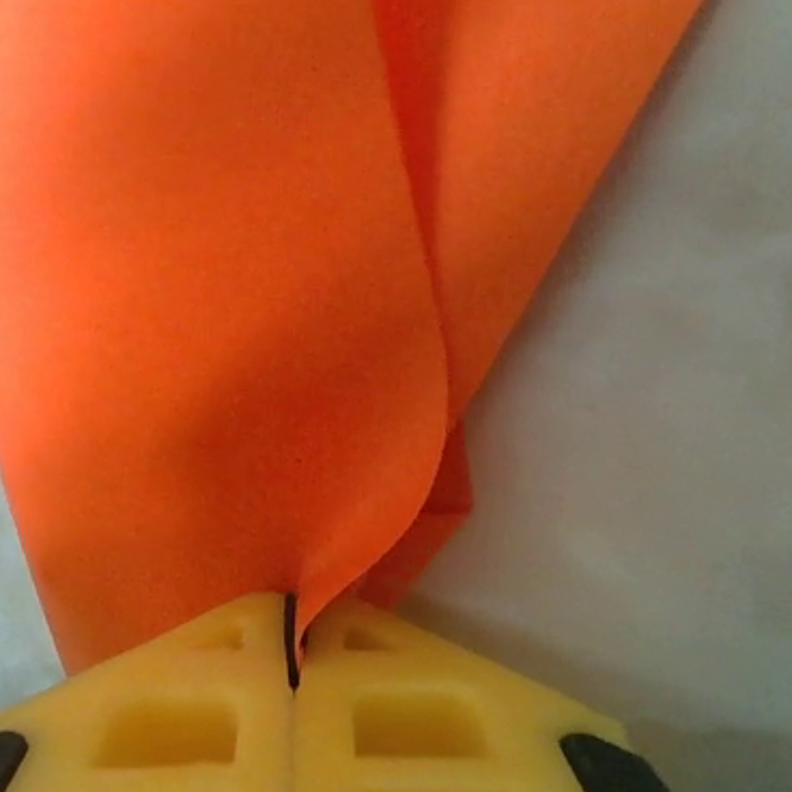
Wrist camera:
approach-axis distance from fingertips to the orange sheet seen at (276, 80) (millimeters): 17
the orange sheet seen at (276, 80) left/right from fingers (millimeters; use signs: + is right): -2
